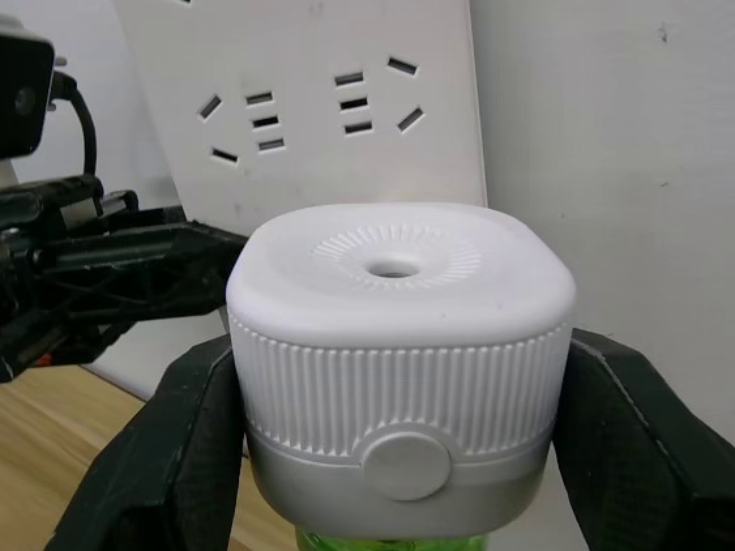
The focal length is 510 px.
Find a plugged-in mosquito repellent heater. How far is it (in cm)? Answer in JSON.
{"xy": [402, 330], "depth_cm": 6.7}
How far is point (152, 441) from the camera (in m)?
0.065
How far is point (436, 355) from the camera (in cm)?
6.8
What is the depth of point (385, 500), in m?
0.077
